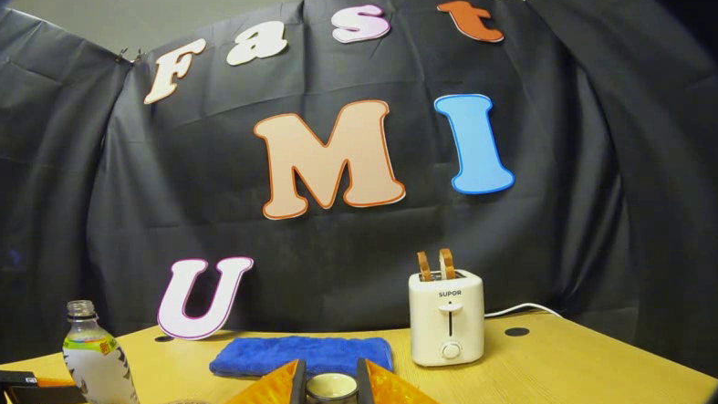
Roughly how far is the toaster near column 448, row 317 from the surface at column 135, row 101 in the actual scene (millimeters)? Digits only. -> 1359
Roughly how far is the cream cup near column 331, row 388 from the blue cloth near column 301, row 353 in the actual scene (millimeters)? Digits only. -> 400
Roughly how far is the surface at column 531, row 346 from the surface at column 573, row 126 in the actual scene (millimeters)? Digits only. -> 674
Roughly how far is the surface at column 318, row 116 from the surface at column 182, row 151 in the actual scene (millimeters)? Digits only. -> 461
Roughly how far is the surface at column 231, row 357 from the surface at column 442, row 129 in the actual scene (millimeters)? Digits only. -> 777
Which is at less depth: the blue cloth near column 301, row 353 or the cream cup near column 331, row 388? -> cream cup
